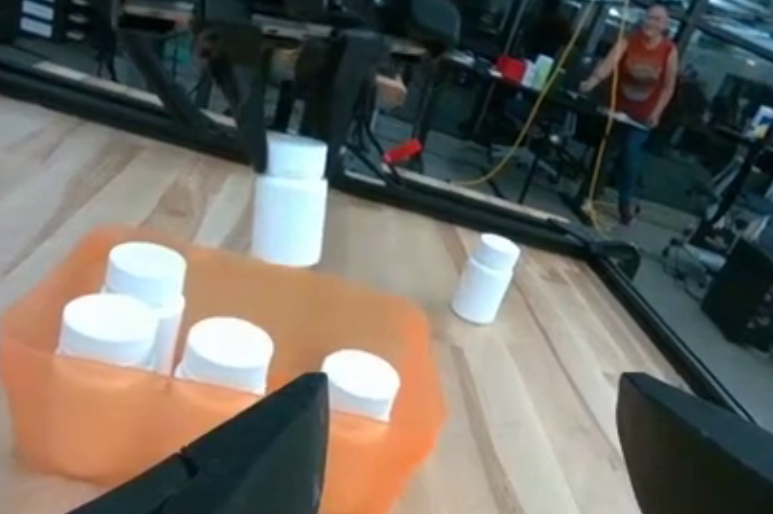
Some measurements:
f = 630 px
- I need the offset from my fingertips to the orange basket at (102,417) along my own left/right, up/down and forward/back axes.
- You'd move 13.8 cm left, 7.2 cm down and 11.6 cm forward.
